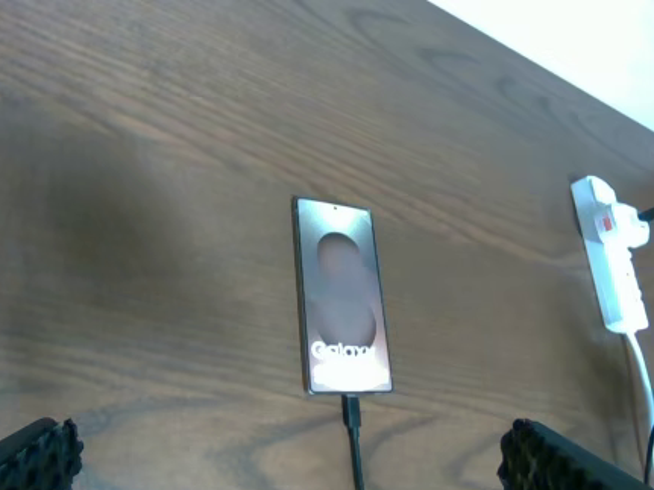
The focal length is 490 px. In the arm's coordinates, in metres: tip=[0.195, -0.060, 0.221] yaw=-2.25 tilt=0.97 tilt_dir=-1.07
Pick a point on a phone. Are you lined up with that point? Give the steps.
Phone: pixel (336, 252)
Where the gripper would land if lowered straight down: (92, 471)
Gap right in the image ≈ 0.164 m
Gap up in the image ≈ 0.173 m
Image right, in the arm's axes = (cos(yaw), sin(yaw)) = (cos(-2.25), sin(-2.25)) = (-0.628, -0.778)
Image up, in the arm's axes = (-sin(yaw), cos(yaw)) = (0.778, -0.628)
Move = gap right × image right + gap up × image up = 0.164 × (-0.628, -0.778) + 0.173 × (0.778, -0.628) = (0.032, -0.236) m
Target = tip + move = (0.195, -0.060) + (0.032, -0.236) = (0.227, -0.296) m
Length of the move = √(0.032² + (-0.236)²) = 0.238 m
Lined up (within 0.02 m)? 0.238 ≥ 0.02, so no
